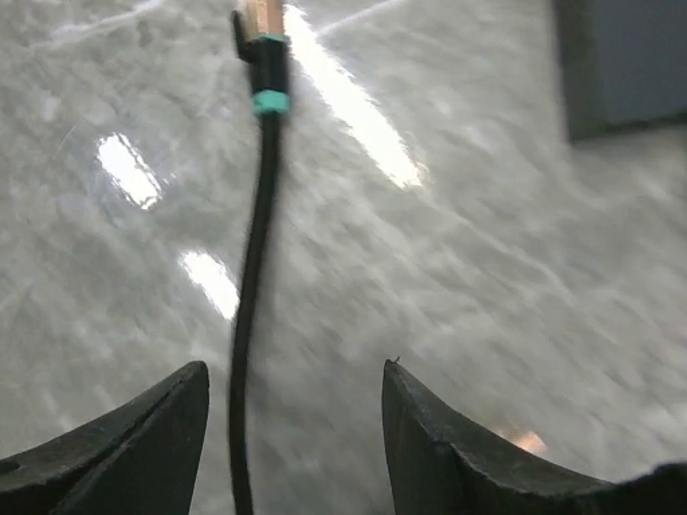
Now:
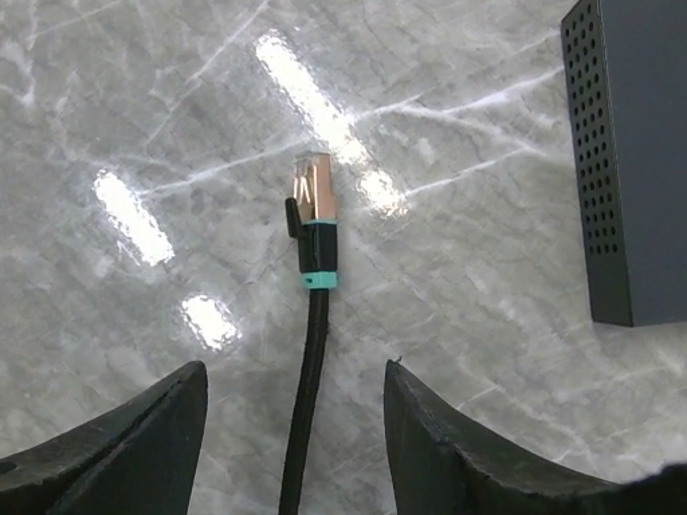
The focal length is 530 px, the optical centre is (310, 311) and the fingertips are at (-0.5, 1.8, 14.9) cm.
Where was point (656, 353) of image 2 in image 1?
[635, 177]
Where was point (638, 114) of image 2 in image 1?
out of view
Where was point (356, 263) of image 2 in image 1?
[308, 87]
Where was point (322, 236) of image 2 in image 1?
[270, 54]
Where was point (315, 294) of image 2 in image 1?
[266, 122]
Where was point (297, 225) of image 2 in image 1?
[242, 43]
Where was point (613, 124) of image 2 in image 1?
out of view
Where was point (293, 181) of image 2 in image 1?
out of view
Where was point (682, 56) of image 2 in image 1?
out of view
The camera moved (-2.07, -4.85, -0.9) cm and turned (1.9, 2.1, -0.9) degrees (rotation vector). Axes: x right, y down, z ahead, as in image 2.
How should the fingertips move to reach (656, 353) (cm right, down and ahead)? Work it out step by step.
Match in image 1: (635, 177)
Lens distortion: small
Corrected for the turn = (635, 177) rotated by (-1.9, -2.1, 0.9) degrees = (608, 203)
Parallax in y = 203 − 353 = -150 px
Pixels from centre = 203 − 311 = -108 px
Depth = (focal length × move down − pixels from centre × move ahead) / parallax = (530 × (-4.85) − (-108) × (-0.9)) / (-150) = (-2570.5 − 97.2) / (-150) = -2667.7 / (-150) = 17.8 cm
Right of the camera ≈ 11.8 cm
Down from the camera ≈ 1.4 cm
Offset = (right, down, depth) − fingertips = (11.8, 1.4, 17.8) − (-0.5, 1.8, 14.9) = (12.3, -0.4, 2.9) cm
Is that point where the fingertips would close? no
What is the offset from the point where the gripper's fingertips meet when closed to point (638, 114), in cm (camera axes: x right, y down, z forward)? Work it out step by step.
Match in image 1: out of view, so can't triangulate
Depth by eye ≈ 14.9 cm
Right of the camera = (x − centre x) × depth / focal length = (638 − 310) × 14.9 / 530 = 9.2 cm
Down from the camera = (y − centre y) × depth / focal length = (114 − 311) × 14.9 / 530 = -5.5 cm
Offset = (right, down, depth) − fingertips = (9.2, -5.5, 14.9) − (-0.5, 1.8, 14.9) = (9.7, -7.3, 0.0) cm
Is that point where the fingertips would close? no
